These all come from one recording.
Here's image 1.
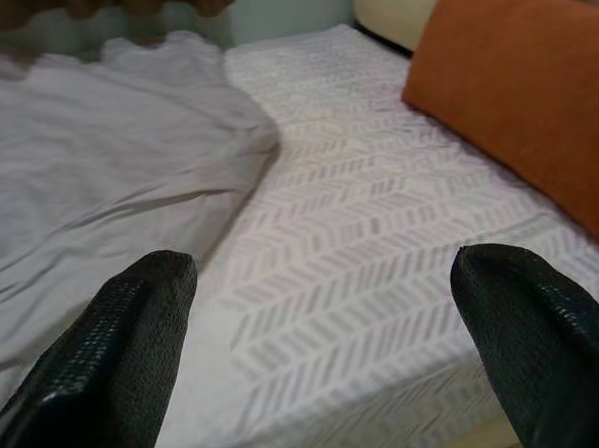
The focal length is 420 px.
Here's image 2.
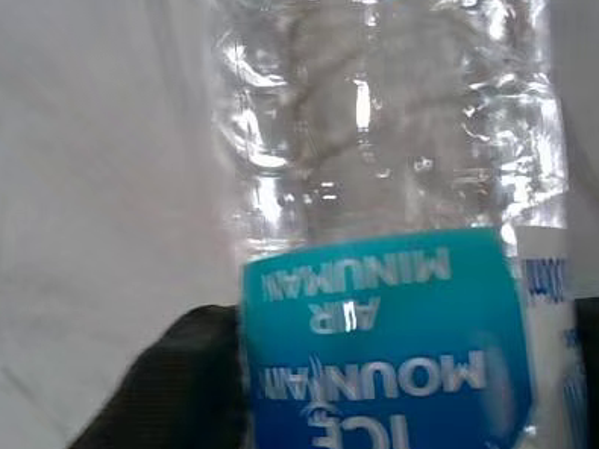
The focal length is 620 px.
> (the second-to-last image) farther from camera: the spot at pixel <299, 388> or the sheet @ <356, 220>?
sheet @ <356, 220>
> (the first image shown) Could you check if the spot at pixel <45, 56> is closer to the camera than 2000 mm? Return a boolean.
true
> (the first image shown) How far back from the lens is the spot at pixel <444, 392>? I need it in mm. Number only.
419
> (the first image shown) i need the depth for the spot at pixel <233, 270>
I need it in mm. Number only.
464
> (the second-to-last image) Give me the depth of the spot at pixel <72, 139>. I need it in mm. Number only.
690
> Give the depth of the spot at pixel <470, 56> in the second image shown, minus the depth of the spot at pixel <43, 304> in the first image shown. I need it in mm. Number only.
-290
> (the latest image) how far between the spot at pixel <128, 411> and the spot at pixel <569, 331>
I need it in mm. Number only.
54
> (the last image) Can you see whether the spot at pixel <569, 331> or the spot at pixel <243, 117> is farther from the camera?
spot at pixel <243, 117>
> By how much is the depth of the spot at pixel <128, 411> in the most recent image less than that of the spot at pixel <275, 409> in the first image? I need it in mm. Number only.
287
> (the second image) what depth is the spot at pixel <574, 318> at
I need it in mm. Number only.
76
